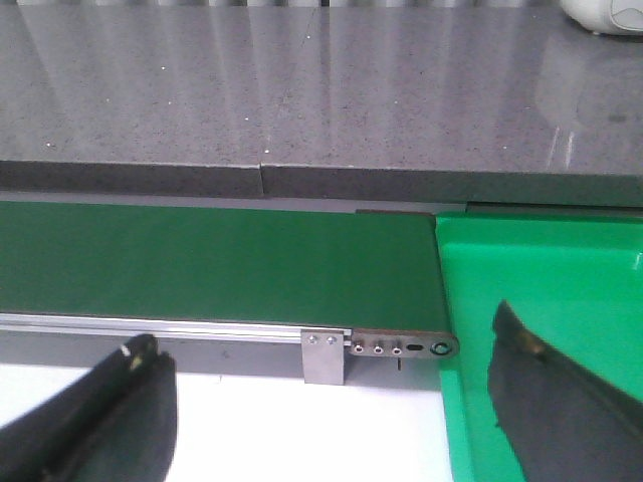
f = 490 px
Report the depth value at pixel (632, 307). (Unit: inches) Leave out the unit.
19.0
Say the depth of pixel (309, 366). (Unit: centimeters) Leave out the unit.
40.8
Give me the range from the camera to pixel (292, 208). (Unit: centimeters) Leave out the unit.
55.5
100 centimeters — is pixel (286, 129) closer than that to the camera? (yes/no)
Yes
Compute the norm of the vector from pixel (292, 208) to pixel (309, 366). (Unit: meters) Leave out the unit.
0.201
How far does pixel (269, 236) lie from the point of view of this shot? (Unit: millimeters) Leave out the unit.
465
